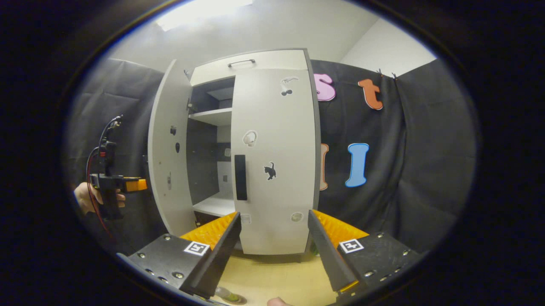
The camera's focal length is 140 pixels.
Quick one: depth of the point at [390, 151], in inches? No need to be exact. 27 inches.
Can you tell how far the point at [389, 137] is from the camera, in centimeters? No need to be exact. 69 centimeters.
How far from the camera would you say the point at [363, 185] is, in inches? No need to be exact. 30 inches.
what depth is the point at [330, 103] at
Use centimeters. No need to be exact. 73 centimeters.
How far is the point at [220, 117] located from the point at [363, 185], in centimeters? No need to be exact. 96 centimeters.
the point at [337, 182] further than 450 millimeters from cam Yes.
